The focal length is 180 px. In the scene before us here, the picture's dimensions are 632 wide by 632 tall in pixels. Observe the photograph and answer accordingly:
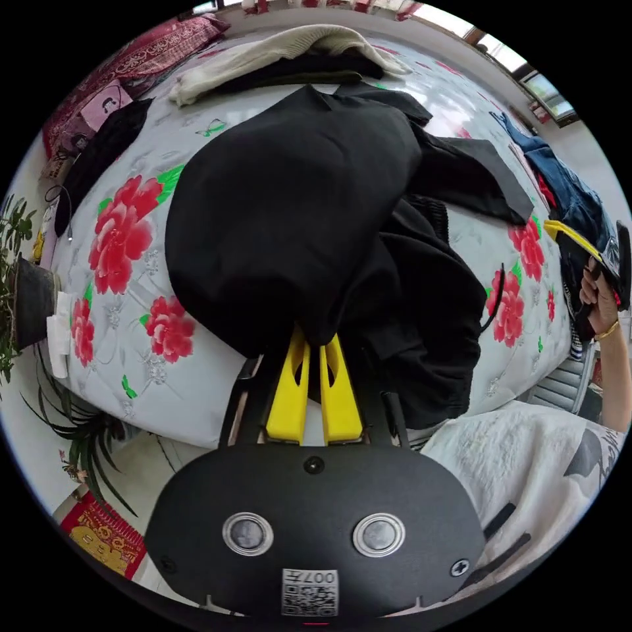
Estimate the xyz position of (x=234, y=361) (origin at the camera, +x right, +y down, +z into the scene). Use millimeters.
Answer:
(-84, 38, 170)

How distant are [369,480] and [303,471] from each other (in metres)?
0.02

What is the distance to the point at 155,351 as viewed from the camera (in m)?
0.15

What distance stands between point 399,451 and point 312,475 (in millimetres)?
29

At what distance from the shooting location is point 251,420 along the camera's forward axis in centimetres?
6.3

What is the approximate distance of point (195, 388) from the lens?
0.539 ft

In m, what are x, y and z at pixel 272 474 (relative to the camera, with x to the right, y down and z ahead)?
(-0.014, 0.045, 0.043)

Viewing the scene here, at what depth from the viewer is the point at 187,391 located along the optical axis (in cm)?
16.3

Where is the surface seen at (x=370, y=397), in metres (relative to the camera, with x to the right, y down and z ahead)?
(0.022, 0.032, 0.074)

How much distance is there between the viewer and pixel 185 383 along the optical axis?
0.533 ft

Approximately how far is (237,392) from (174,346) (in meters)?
0.15

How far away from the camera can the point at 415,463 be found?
45 millimetres

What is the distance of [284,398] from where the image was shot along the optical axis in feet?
0.24

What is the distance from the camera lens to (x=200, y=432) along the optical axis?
0.548ft

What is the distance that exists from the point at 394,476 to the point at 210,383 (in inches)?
7.29

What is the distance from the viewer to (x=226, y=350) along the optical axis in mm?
169

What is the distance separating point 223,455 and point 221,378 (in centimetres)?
14.1
